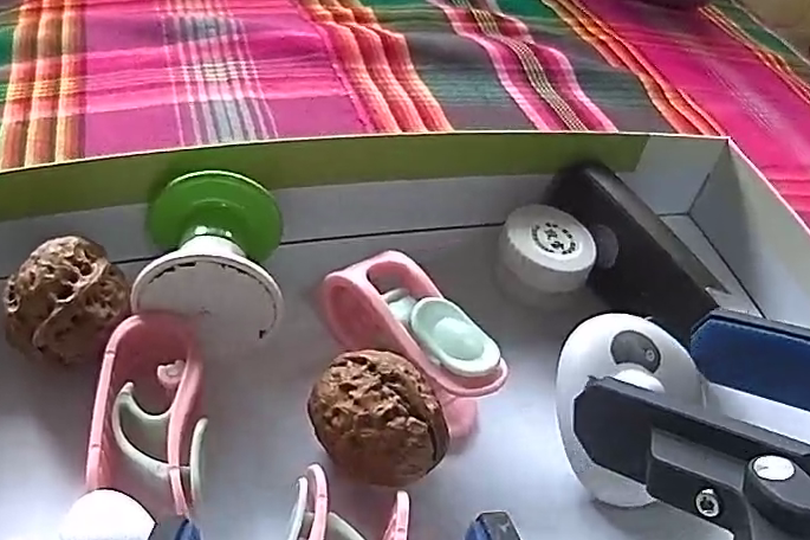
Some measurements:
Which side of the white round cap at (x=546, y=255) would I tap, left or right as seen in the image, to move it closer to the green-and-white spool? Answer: right
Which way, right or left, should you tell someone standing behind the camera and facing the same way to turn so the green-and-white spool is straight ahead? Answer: left
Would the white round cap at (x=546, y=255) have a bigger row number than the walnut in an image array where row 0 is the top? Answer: no
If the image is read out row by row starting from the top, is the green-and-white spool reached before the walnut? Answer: yes
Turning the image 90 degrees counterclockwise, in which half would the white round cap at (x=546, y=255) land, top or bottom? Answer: top
